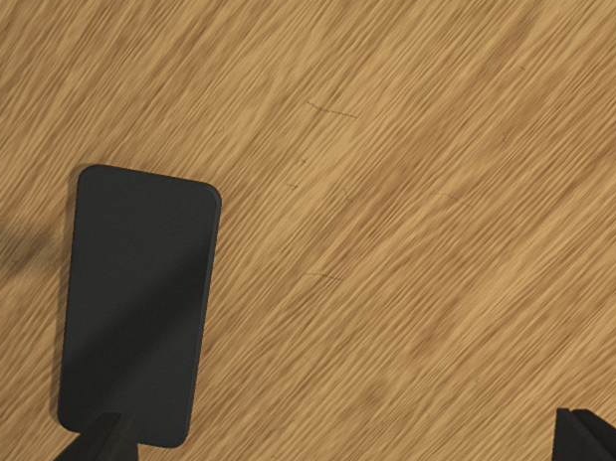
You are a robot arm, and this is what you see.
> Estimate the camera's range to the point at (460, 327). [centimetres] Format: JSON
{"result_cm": 28.7}
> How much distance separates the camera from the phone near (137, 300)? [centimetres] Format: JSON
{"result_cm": 28.0}
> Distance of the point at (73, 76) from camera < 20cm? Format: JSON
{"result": false}
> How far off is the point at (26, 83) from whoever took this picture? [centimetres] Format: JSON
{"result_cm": 26.8}
